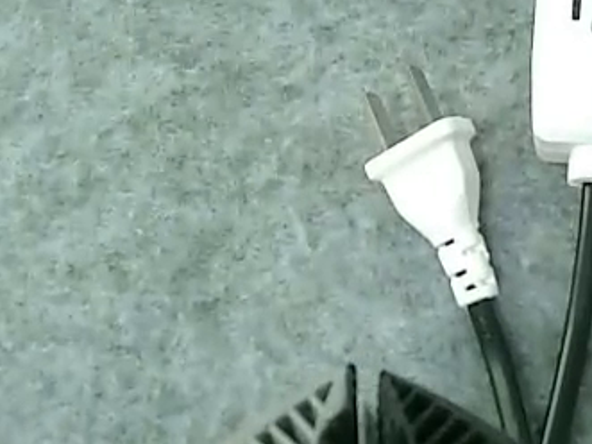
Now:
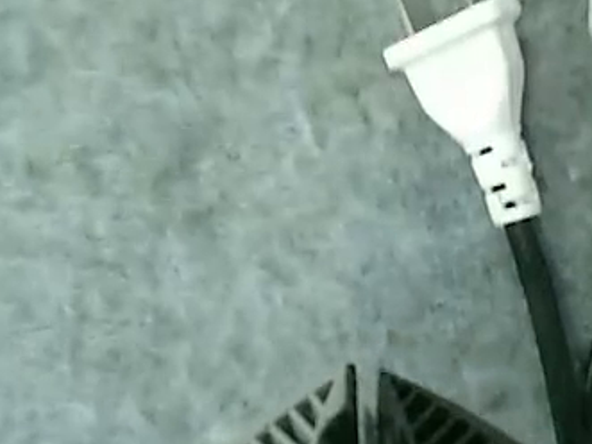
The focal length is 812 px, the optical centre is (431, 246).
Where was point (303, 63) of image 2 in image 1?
[301, 184]
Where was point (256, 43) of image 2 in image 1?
[264, 170]
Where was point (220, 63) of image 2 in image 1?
[234, 185]
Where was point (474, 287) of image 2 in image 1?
[442, 362]
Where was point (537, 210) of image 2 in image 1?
[495, 291]
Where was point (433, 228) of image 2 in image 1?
[407, 312]
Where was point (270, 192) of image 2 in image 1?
[268, 285]
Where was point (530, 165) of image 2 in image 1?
[487, 254]
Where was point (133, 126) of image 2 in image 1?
[159, 235]
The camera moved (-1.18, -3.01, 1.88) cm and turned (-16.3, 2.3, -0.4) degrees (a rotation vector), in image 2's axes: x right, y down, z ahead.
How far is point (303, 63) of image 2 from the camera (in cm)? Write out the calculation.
In image 1: (301, 184)
Lens distortion: small
With the camera's turn undone = (301, 184) rotated by (16.3, -2.3, 0.4) degrees = (259, -63)
Parallax in y = -63 − 63 = -126 px
Pixels from centre = -63 − 246 = -309 px
Depth = (focal length × move down − pixels from centre × move ahead) / parallax = (812 × (-3.01) − (-309) × 1.88) / (-126) = (-2444.12 − (-580.92)) / (-126) = -1863.2 / (-126) = 14.8 cm
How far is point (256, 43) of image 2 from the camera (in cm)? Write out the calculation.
In image 1: (264, 170)
Lens distortion: small
With the camera's turn undone = (264, 170) rotated by (16.3, -2.3, 0.4) degrees = (218, -80)
Parallax in y = -80 − 43 = -123 px
Pixels from centre = -80 − 246 = -326 px
Depth = (focal length × move down − pixels from centre × move ahead) / parallax = (812 × (-3.01) − (-326) × 1.88) / (-123) = (-2444.12 − (-612.88)) / (-123) = -1831.24 / (-123) = 14.9 cm
